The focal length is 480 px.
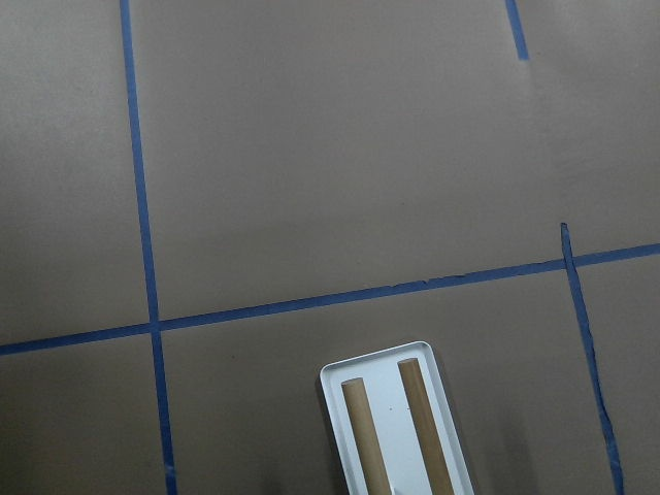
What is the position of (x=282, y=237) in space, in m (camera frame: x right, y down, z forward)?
(-0.047, -0.012, 0.468)

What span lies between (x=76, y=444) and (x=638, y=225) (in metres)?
0.567

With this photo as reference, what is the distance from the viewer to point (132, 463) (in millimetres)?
446

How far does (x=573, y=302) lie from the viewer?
0.441m

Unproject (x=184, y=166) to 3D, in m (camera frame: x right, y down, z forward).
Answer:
(-0.148, -0.085, 0.485)

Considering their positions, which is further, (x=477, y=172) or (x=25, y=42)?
(x=25, y=42)

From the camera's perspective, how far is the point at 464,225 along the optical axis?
458 millimetres

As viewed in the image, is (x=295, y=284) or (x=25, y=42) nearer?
(x=295, y=284)

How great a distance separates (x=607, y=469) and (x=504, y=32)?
423 millimetres

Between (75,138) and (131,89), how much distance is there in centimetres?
7.7

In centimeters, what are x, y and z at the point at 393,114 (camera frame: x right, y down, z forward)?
(6.3, -13.5, 47.8)

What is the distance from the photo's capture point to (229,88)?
49.4 cm

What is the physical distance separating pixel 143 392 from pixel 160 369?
26 mm

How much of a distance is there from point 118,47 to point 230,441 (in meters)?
0.420

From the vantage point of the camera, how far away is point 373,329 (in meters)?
0.450

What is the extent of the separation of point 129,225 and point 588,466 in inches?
19.01

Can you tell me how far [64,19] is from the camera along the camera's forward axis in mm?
519

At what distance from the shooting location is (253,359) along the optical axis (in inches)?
17.84

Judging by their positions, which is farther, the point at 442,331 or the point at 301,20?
the point at 301,20

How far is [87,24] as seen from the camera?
1.694 feet

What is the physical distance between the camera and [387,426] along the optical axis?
435mm
